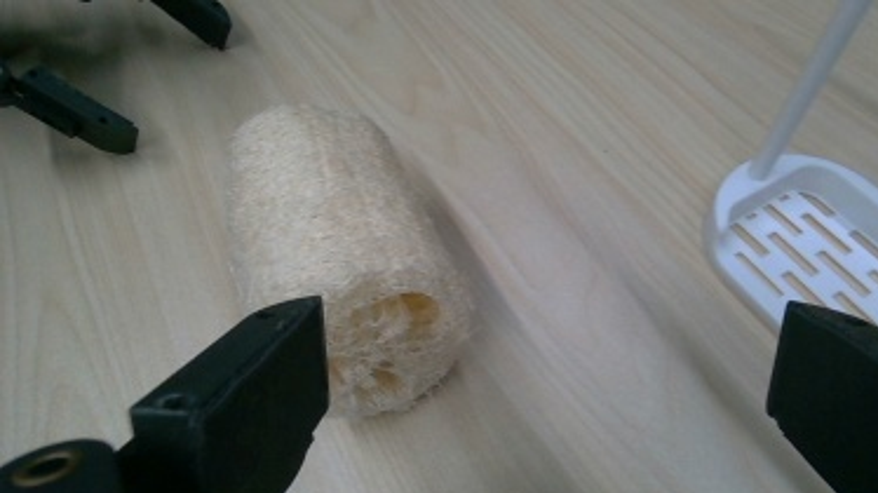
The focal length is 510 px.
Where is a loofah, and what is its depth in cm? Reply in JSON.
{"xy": [329, 228], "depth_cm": 13.6}
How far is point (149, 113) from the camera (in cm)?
25.5
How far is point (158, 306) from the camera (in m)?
0.196
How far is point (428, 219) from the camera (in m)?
0.158
